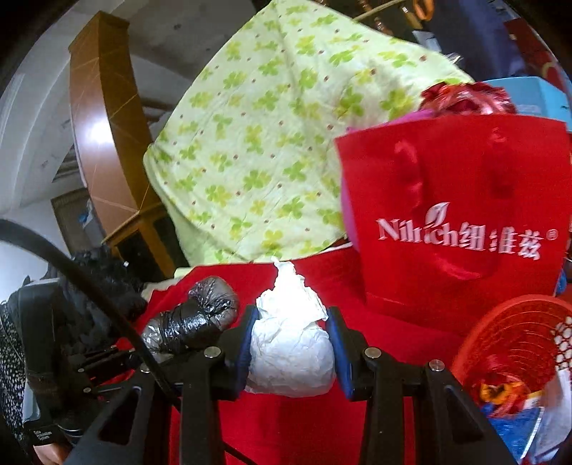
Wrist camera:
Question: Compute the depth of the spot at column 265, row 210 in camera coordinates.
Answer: 38.0 inches from the camera.

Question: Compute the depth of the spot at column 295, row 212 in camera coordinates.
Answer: 36.1 inches from the camera.

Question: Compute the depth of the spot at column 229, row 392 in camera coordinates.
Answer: 2.4 inches from the camera.

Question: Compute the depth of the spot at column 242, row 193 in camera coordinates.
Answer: 38.5 inches from the camera.

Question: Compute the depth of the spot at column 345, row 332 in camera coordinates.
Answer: 3.6 inches from the camera.

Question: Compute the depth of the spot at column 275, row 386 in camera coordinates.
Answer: 3.4 inches from the camera.

